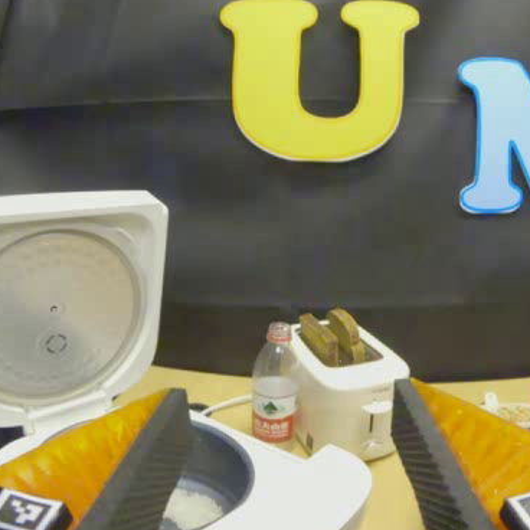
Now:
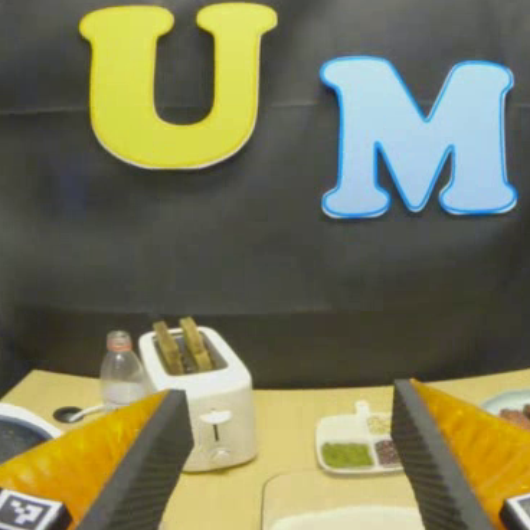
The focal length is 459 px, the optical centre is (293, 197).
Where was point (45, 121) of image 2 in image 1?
[179, 110]
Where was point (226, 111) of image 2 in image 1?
[372, 106]
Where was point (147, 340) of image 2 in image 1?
[294, 333]
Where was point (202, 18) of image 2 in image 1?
[346, 13]
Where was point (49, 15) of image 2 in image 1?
[183, 3]
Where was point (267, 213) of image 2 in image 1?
[406, 207]
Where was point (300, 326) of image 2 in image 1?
[436, 319]
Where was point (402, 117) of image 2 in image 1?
out of view
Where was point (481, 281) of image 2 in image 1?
out of view
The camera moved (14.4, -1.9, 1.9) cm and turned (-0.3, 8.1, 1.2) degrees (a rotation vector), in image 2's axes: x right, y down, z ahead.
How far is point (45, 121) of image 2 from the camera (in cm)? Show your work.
In image 1: (179, 110)
Lens distortion: too large to triangulate
Depth ≈ 76.2 cm
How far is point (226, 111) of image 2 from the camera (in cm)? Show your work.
In image 1: (372, 106)
Lens distortion: too large to triangulate
Depth ≈ 80.1 cm
